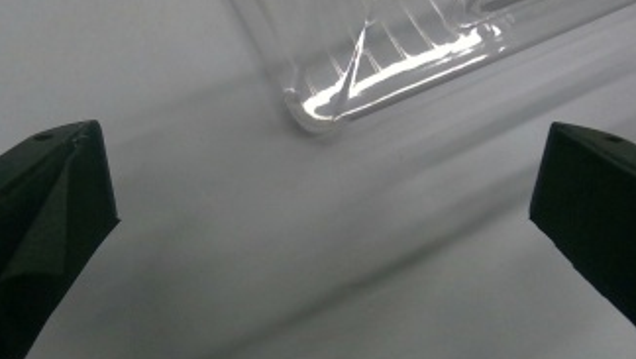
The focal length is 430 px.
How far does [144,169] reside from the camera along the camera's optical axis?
10.8 centimetres

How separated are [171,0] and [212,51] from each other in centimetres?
2.2

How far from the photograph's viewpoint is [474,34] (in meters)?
0.138

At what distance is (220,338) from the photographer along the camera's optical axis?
98mm

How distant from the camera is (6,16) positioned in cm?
11.5

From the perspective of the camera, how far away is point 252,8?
0.129 m

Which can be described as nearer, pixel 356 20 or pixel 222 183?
pixel 222 183

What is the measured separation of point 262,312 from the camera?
0.101 meters

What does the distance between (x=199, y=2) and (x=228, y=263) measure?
7.9cm

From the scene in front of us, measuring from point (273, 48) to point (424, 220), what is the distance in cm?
6.6

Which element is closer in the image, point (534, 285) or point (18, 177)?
point (18, 177)

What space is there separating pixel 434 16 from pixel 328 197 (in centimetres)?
7.3

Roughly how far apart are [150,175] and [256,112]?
0.108 ft

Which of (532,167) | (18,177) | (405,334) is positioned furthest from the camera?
(532,167)

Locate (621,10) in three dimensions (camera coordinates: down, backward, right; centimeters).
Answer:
(-6.0, -15.2, 10.8)

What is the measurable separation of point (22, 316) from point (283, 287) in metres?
0.056

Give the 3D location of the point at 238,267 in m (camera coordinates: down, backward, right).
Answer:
(0.021, -0.104, -0.019)

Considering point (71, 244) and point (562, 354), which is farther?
point (562, 354)

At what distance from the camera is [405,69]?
0.425ft

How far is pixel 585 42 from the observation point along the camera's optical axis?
144 mm

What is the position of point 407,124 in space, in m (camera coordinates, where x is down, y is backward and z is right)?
(-0.016, -0.123, 0.026)

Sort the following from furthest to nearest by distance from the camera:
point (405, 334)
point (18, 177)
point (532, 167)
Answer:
point (532, 167), point (405, 334), point (18, 177)

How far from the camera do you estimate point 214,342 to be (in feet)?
0.321
